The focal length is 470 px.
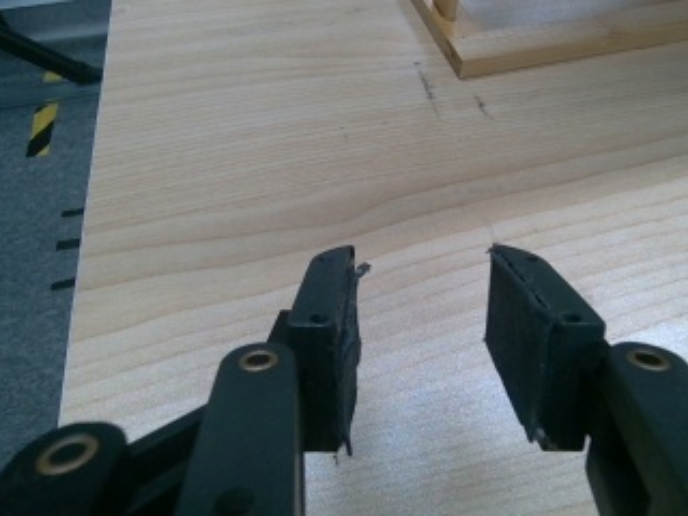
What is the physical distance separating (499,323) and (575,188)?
0.112m

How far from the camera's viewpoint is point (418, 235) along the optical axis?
173 mm

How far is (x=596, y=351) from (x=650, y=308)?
0.101m

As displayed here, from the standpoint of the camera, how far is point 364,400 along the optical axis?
140 mm

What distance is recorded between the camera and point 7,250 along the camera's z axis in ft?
3.373

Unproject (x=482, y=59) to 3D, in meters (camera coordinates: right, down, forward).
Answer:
(0.066, -0.094, 0.217)

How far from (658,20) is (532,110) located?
0.093 metres

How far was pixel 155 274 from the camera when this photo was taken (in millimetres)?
172

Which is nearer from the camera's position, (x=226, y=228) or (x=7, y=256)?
(x=226, y=228)

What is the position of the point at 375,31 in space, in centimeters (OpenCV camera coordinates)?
(1.7, -12.2, 24.9)

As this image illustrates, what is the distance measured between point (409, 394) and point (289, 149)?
0.117 meters

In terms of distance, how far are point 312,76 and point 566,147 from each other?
4.87 inches

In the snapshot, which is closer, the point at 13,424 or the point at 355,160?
the point at 355,160

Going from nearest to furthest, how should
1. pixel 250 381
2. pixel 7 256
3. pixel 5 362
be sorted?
pixel 250 381 < pixel 5 362 < pixel 7 256

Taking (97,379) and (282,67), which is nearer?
(97,379)

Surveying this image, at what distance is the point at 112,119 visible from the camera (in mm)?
223

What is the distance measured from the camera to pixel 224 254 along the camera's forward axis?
0.175m

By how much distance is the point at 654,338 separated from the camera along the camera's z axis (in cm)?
14.3

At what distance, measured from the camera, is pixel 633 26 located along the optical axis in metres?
0.223

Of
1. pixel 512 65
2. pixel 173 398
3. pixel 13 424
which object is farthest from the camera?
pixel 13 424

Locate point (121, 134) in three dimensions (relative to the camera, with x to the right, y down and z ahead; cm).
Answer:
(-10.0, -5.6, 21.6)

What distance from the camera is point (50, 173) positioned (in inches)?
45.24

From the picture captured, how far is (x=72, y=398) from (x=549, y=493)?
14.3 centimetres
